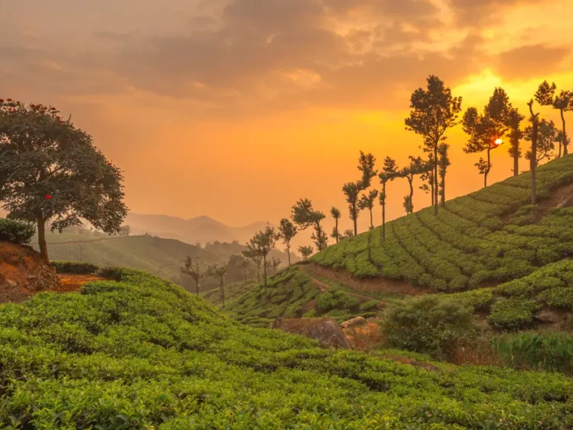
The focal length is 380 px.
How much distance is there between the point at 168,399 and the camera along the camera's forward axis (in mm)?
6114

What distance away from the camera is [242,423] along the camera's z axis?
17.9 ft

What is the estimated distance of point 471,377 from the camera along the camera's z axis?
41.5 ft

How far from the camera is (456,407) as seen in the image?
26.6ft

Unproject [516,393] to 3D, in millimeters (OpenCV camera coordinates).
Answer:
(6645, 5180, 11227)

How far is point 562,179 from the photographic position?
1727 inches

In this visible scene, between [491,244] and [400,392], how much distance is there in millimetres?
31700

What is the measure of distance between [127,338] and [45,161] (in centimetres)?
1342

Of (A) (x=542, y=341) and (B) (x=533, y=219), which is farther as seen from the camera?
(B) (x=533, y=219)

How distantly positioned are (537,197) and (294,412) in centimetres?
4637

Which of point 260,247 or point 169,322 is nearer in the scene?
point 169,322

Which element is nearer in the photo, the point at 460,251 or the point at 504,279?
the point at 504,279

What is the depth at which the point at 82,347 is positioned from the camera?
1073 cm

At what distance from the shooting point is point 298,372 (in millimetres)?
11344

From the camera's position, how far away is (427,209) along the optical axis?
66966 mm

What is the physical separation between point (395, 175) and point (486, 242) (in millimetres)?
24759

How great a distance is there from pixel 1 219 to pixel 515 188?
57.4 m

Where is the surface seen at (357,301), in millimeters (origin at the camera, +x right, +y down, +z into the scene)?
(7397, 9130, 40145)

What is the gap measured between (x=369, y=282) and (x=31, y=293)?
3652 centimetres

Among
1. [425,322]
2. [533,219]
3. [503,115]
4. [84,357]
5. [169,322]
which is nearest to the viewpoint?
[84,357]

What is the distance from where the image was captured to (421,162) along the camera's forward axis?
221ft

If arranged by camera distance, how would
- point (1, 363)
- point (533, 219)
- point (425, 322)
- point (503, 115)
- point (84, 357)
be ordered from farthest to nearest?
point (503, 115), point (533, 219), point (425, 322), point (84, 357), point (1, 363)

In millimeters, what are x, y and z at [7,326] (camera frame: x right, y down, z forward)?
(-8291, 3311, 10723)
